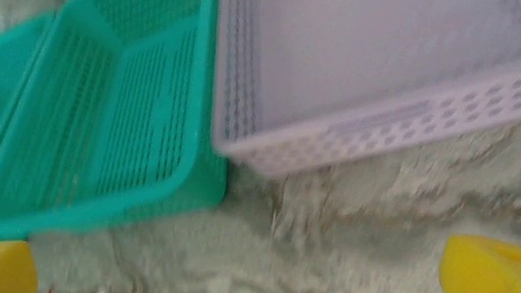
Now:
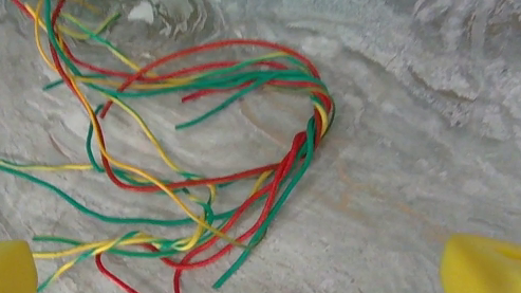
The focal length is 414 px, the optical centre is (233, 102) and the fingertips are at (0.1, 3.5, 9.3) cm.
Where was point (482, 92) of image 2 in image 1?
[330, 283]
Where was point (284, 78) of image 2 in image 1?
out of view
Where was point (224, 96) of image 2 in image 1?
out of view
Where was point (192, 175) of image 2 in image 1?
out of view
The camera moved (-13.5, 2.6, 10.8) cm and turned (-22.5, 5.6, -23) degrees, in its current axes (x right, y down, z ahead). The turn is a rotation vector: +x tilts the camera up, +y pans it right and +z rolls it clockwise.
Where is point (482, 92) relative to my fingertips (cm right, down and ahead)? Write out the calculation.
Same point in image 1: (330, 283)
Lens distortion: small
Without the rotation = (330, 283) rotated by (22.5, -5.6, 23) degrees = (242, 126)
Shift in x = 242 - 482 = -240 px
Pixels from centre = 242 - 233 = 9 px
Depth = (focal length * move right - pixels from centre * move ahead) / shift = (414 * (-13.5) - 9 * 10.8) / (-240) = (-5589 - 97.2) / (-240) = -5686.2 / (-240) = 23.7 cm
Right of the camera = (x - centre x) * depth / focal length = (482 - 233) * 23.7 / 414 = 14.3 cm
Down from the camera = (y - centre y) * depth / focal length = (92 - 102) * 23.7 / 414 = -0.6 cm
Offset = (right, down, depth) - fingertips = (14.3, -0.6, 23.7) - (0.1, 3.5, 9.3) = (14.2, -4.1, 14.4) cm
If I closed now, would that point be between the fingertips? no
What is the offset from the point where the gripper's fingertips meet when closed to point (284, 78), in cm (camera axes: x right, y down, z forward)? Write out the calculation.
Same point in image 1: out of view, so can't triangulate
Depth by eye ~ 25.5 cm
Right of the camera = (x - centre x) * depth / focal length = (284 - 233) * 25.5 / 414 = 3.1 cm
Down from the camera = (y - centre y) * depth / focal length = (78 - 102) * 25.5 / 414 = -1.5 cm
Offset = (right, down, depth) - fingertips = (3.1, -1.5, 25.5) - (0.1, 3.5, 9.3) = (3.0, -5.0, 16.2) cm
If I closed now, would that point be between the fingertips? no
